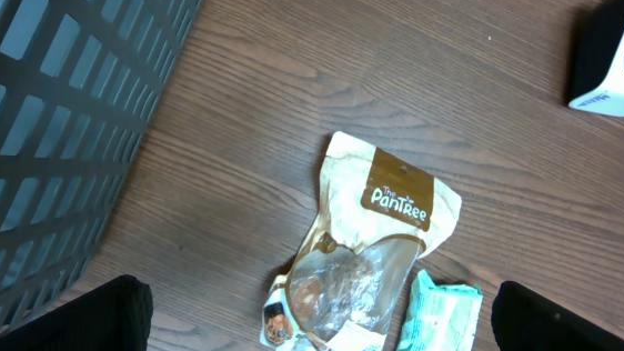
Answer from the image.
Depth estimate for the point at <123, 81>, please. -> 24.2 cm
camera to the point at <450, 204> distance pls -> 35.9 cm
At what distance from the camera does the point at <217, 300> appear? -> 36.0 cm
Judging from the image, how far is the point at <458, 50> from the point at <217, 300>? -> 36.8 cm
The point at <613, 41> and the point at <282, 90>: distance? -> 33.8 cm
What's the range from the camera to the point at <458, 50>? -> 39.4 cm
What is the Euclidean distance between the point at <450, 204> and the point at <123, 81>? -> 30.4 cm
